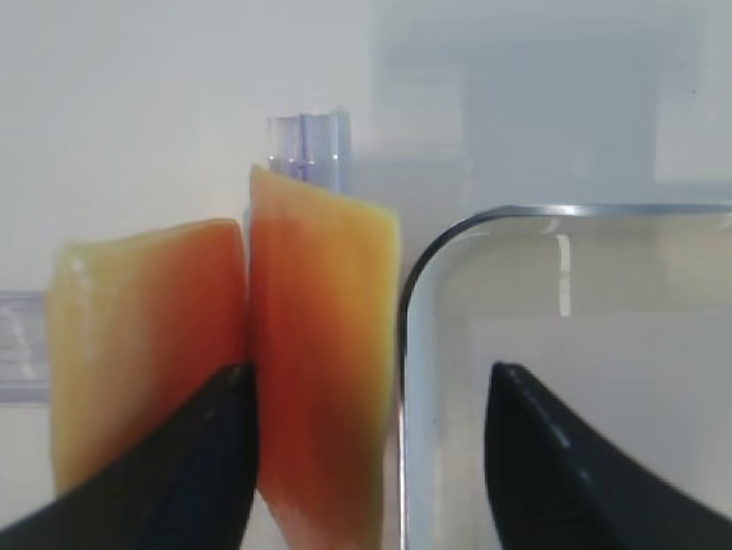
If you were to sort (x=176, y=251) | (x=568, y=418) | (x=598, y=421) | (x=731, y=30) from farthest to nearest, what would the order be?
(x=598, y=421), (x=731, y=30), (x=176, y=251), (x=568, y=418)

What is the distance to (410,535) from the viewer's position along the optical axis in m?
0.199

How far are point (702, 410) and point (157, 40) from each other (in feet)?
0.614

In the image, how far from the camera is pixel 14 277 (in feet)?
0.623

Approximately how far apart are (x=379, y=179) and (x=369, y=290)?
80 mm

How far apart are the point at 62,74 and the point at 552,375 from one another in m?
0.164

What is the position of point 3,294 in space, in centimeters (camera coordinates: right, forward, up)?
(-10.8, 19.1, -0.6)

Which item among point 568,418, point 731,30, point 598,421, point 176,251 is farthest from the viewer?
point 598,421

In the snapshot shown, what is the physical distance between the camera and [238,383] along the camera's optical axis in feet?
0.352

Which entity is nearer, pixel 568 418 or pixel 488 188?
pixel 568 418

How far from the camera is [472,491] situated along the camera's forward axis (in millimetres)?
197

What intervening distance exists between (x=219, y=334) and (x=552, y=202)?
0.097 m

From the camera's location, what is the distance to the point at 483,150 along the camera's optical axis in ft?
0.571

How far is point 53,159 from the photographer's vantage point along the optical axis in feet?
0.595

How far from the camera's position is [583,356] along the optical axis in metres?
0.186

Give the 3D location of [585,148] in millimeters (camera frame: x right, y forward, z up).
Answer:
(60, 172, 35)

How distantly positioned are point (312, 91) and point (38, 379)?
121 millimetres

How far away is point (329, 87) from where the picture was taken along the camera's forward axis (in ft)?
0.565

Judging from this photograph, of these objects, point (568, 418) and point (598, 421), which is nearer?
point (568, 418)

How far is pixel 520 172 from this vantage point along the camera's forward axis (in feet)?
0.573

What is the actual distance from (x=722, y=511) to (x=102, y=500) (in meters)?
0.186

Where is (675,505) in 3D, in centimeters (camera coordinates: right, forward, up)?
(3.5, 7.3, -2.6)

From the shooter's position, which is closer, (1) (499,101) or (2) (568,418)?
(2) (568,418)
